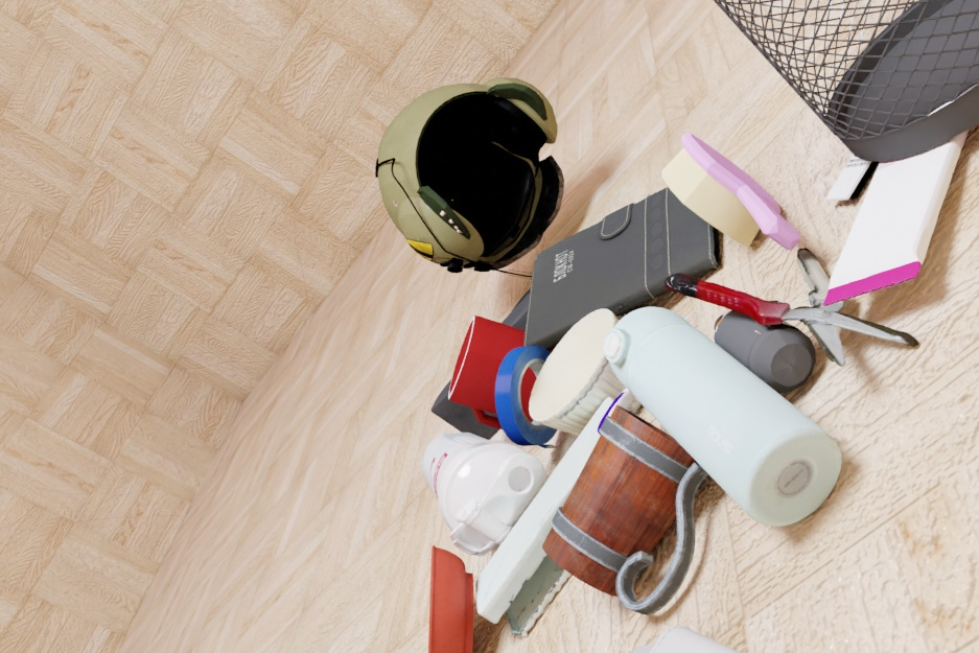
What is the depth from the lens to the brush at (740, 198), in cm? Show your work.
Opposite edges: (674, 158), (794, 248)
Real span parallel to the image plane ≈ 12.3 cm
Span in pixels = √((794 - 674)² + (248 - 158)²) = 150 px
Focal length ≈ 960 px
Depth = focal length × real span / span in pixels = 960 × 12.3 / 150 = 78.7 cm
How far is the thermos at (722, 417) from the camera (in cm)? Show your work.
Opposite edges: (628, 313), (820, 505)
Real span parallel to the image plane ≈ 17.7 cm
Span in pixels = √((820 - 628)² + (505 - 313)²) = 272 px
Depth = focal length × real span / span in pixels = 960 × 17.7 / 272 = 62.5 cm
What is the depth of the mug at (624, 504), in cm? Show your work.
Opposite edges: (672, 438), (598, 590)
Real span parallel to the image plane ≈ 11.5 cm
Span in pixels = √((672 - 598)² + (590 - 438)²) = 169 px
Depth = focal length × real span / span in pixels = 960 × 11.5 / 169 = 65.3 cm
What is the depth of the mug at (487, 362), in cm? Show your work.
Opposite edges: (514, 327), (482, 424)
Real span parallel to the image plane ≈ 10.4 cm
Span in pixels = √((514 - 482)² + (424 - 327)²) = 102 px
Depth = focal length × real span / span in pixels = 960 × 10.4 / 102 = 97.9 cm
